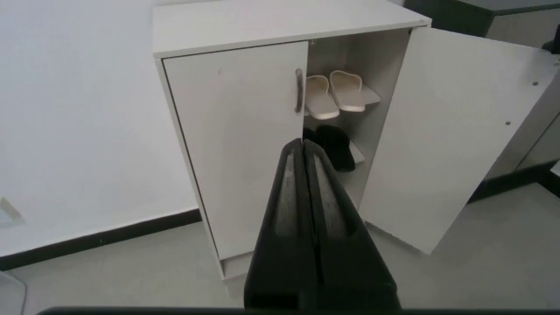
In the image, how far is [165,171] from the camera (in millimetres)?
806

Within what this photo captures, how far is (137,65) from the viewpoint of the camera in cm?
60.4

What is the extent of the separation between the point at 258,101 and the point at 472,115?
39.1cm

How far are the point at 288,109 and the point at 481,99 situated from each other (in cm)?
33.9

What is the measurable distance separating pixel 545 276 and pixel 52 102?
54.88 inches

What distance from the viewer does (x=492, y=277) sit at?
0.855 meters

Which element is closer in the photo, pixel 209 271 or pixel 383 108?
pixel 383 108

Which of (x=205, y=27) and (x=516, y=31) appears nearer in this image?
(x=205, y=27)

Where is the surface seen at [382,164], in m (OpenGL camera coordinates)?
(0.258, -0.005, -0.705)

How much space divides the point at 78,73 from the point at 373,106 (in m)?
0.635

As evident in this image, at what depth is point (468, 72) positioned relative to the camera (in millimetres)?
483

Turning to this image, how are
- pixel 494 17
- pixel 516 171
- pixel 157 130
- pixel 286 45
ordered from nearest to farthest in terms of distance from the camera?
1. pixel 286 45
2. pixel 494 17
3. pixel 157 130
4. pixel 516 171

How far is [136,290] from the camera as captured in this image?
817 millimetres

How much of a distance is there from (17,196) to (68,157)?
0.176 metres

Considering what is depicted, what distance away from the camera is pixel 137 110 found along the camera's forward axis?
668 millimetres

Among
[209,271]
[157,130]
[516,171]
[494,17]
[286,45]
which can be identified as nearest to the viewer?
[286,45]

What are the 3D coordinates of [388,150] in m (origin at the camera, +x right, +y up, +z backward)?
(0.259, 0.026, -0.674)

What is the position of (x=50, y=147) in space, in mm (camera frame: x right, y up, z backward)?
(-524, 33, -661)

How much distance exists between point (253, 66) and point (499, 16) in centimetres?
46.5

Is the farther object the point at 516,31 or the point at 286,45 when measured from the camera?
the point at 516,31

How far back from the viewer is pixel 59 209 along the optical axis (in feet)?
2.559

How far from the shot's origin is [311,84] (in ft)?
2.030

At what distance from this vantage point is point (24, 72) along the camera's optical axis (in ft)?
1.813
